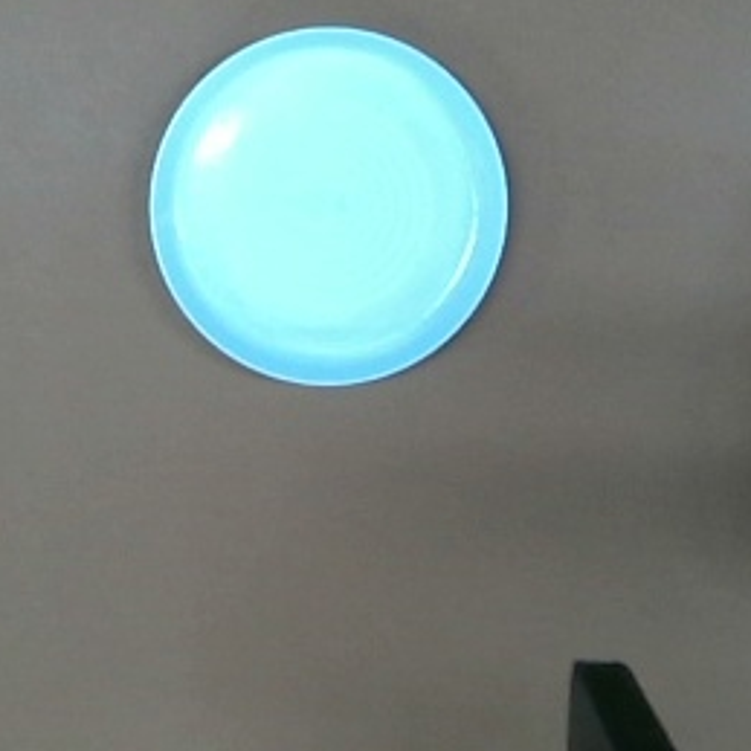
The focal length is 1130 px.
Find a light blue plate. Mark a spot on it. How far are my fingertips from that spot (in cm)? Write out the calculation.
Where the fingertips would meet: at (237, 724), depth ≈ 16.4 cm
Light blue plate: at (329, 184), depth ≈ 59.7 cm
Ahead = object depth - fingertip depth = 59.7 - 16.4 = 43.3 cm
Right of the fingertips ≈ 2.2 cm
Down from the fingertips ≈ -12.3 cm
Distance = √(ahead² + right² + down²) = √(43.3² + 2.2² + (-12.3)²) = 45.1 cm
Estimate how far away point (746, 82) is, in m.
0.596
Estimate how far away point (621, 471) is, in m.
0.616
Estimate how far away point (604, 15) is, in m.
0.594
